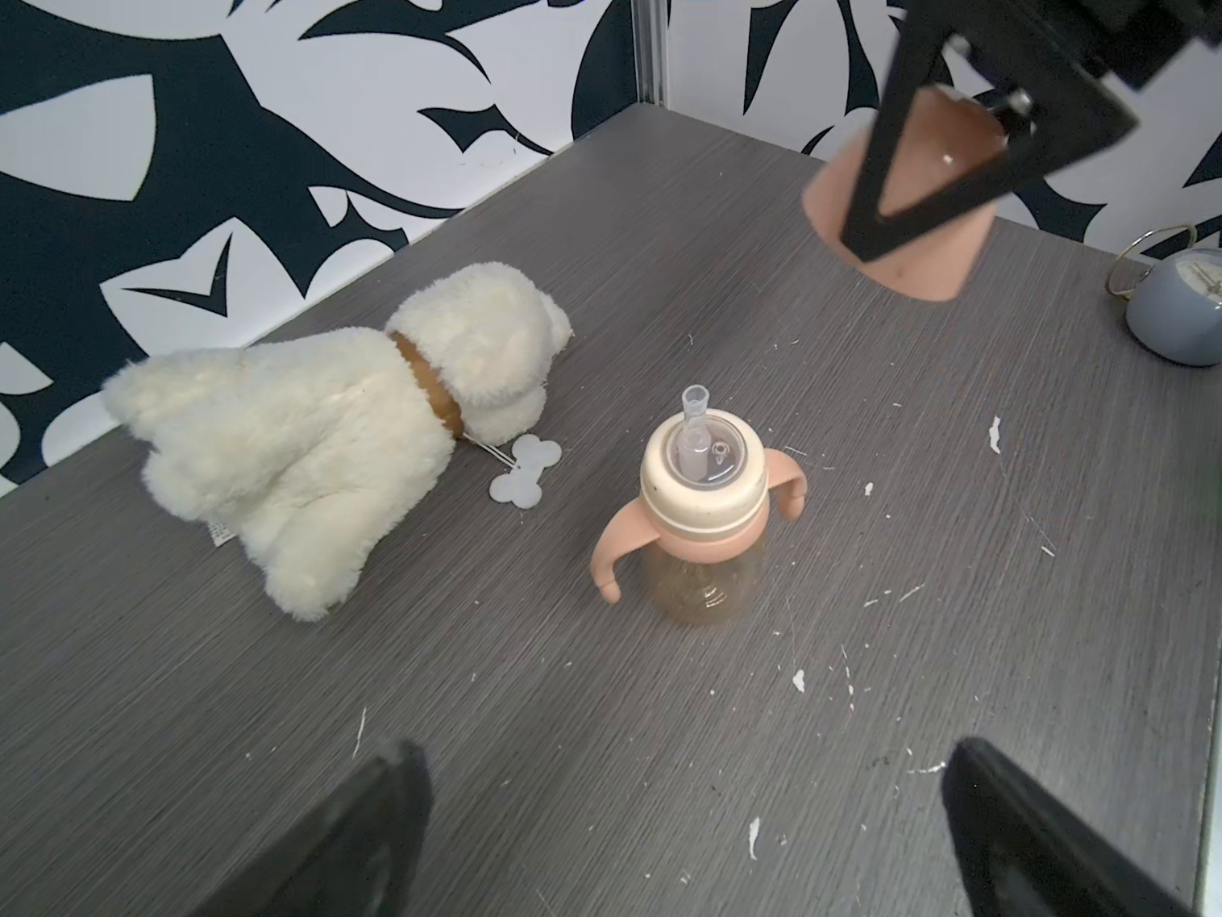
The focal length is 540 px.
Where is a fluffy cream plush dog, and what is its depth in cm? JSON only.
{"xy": [299, 438], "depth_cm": 28.1}
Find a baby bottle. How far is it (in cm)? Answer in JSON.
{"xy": [696, 518], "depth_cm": 23.4}
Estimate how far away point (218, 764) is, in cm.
28.0
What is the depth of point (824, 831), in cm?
26.2
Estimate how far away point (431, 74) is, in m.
0.527
